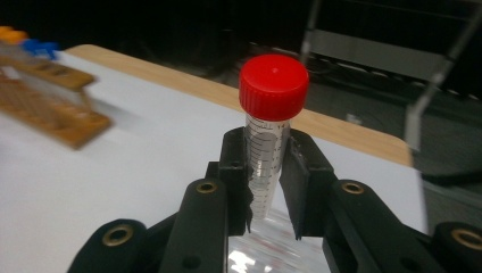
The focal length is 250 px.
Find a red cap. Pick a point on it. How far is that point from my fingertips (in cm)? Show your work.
Where the fingertips would meet: at (260, 150), depth ≈ 11.2 cm
Red cap: at (273, 77), depth ≈ 5.9 cm
Ahead = object depth − fingertip depth = 5.9 − 11.2 = -5.3 cm
Right of the fingertips ≈ -0.1 cm
Down from the fingertips ≈ -2.0 cm
Total distance = √(ahead² + right² + down²) = √((-5.3)² + (-0.1)² + (-2.0)²) = 5.7 cm
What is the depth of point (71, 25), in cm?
113.3
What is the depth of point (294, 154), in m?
0.08
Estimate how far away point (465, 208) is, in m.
1.03
